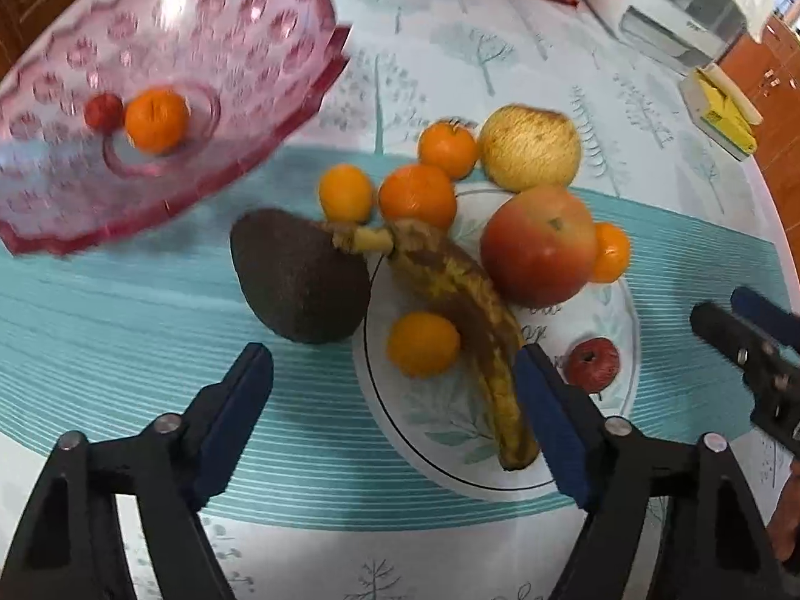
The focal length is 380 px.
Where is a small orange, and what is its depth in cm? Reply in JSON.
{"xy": [422, 344], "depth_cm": 17.2}
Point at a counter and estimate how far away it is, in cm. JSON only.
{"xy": [86, 326], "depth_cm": 16.6}
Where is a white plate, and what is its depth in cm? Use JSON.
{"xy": [451, 472], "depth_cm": 17.2}
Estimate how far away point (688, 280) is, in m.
0.257
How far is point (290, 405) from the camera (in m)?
0.174
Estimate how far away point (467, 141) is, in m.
0.227
